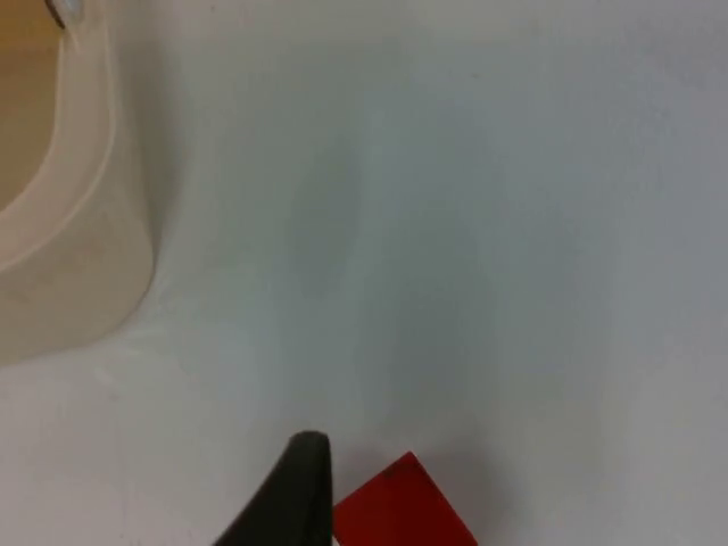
**Question:** does the box @ <69, 250> sit closer to the lens than the surface at <387, 273> does
**Answer:** Yes.

**Question:** Check whether the surface at <255, 121> lies at a greater depth than the red block @ <404, 506>.
**Answer:** Yes.

**Question:** Do you think the surface at <74, 19> or the surface at <719, 319> is closer to the camera?
**Answer:** surface at <74, 19>

**Question:** What's the camera depth reading for the surface at <240, 278>, in centimetres? No need to be exact.
**Answer:** 40

**Question:** What depth does the camera see the surface at <41, 353> at, in centimetres? No need to be exact.
**Answer:** 37

